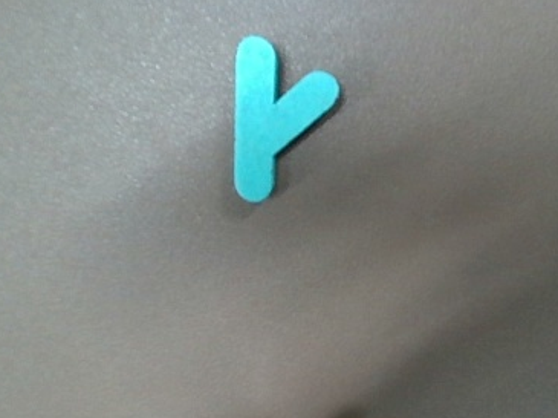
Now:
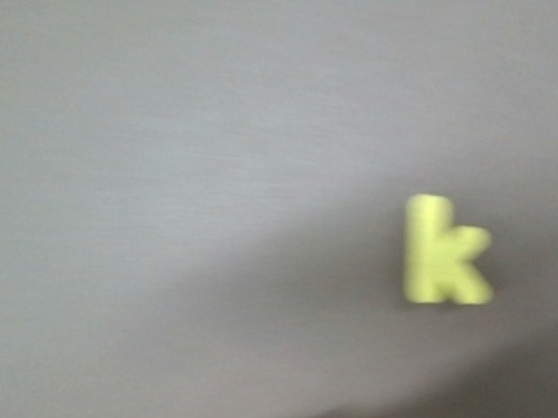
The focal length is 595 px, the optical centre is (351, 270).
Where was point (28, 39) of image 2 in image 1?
out of view
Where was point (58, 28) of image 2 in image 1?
out of view
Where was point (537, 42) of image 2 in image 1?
out of view
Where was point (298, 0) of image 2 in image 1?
out of view
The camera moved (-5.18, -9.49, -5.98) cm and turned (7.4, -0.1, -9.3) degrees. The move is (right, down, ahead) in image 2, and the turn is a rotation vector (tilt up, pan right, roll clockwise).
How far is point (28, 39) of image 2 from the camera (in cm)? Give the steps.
In image 1: out of view, so can't triangulate
Depth by eye ≈ 18.5 cm
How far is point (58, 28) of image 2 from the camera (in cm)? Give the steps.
In image 1: out of view, so can't triangulate
Depth by eye ≈ 18.5 cm
